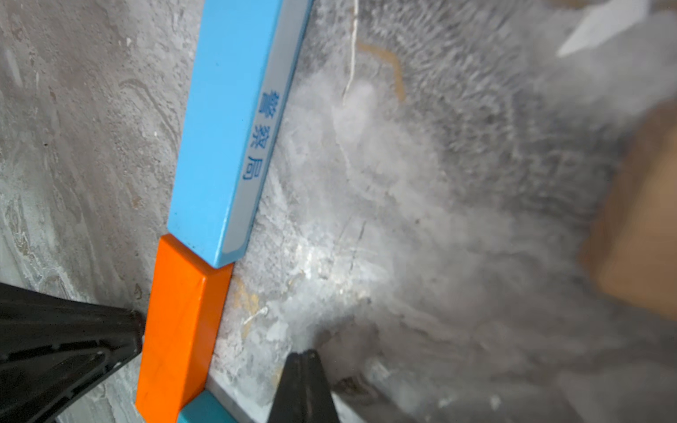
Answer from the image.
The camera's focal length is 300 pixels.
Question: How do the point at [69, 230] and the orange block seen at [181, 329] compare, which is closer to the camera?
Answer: orange block seen at [181, 329]

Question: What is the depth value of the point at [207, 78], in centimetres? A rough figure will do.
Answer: 8

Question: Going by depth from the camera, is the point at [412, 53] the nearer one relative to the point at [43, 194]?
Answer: Yep

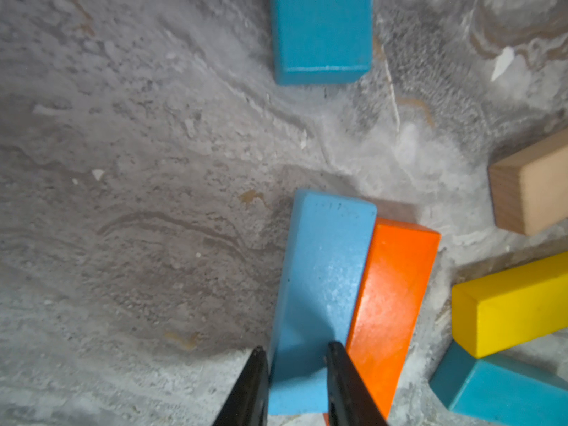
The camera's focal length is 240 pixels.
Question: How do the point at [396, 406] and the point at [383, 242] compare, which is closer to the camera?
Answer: point at [383, 242]

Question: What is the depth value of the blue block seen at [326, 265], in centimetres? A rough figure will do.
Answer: 8

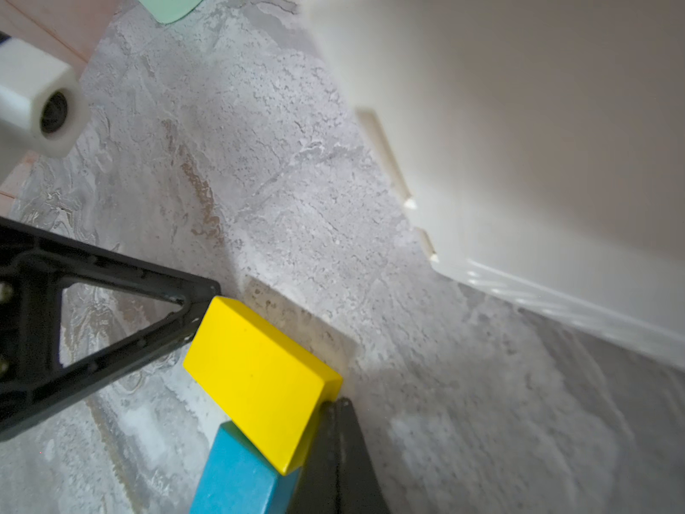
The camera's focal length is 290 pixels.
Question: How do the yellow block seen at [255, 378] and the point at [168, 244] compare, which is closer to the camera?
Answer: yellow block seen at [255, 378]

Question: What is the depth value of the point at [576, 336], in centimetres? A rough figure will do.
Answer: 8

